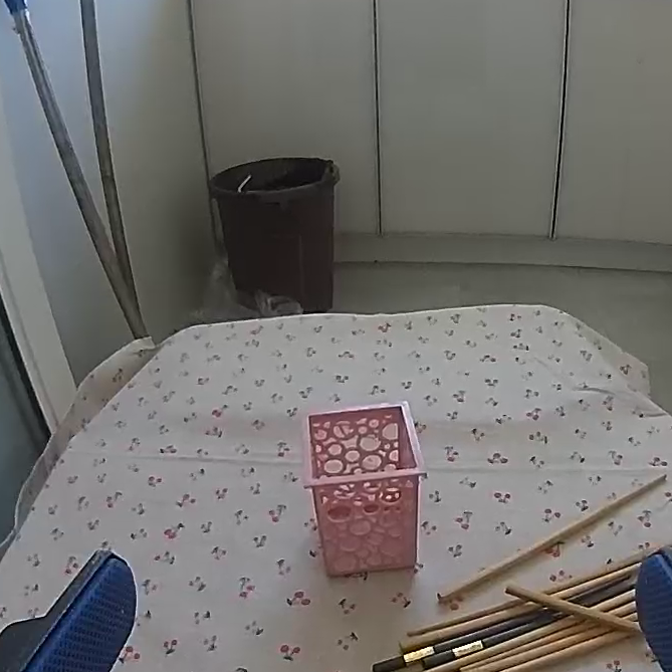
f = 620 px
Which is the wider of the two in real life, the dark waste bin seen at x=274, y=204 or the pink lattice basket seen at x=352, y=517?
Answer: the dark waste bin
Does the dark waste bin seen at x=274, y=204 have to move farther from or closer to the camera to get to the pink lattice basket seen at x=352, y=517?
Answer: closer
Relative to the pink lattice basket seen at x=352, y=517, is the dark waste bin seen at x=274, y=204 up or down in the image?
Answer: up
